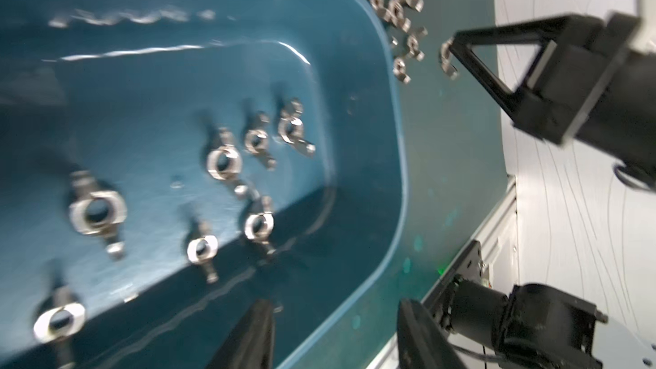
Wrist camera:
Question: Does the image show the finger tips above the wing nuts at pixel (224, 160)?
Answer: No.

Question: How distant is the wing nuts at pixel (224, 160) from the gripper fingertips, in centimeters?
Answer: It measures 11.6cm.

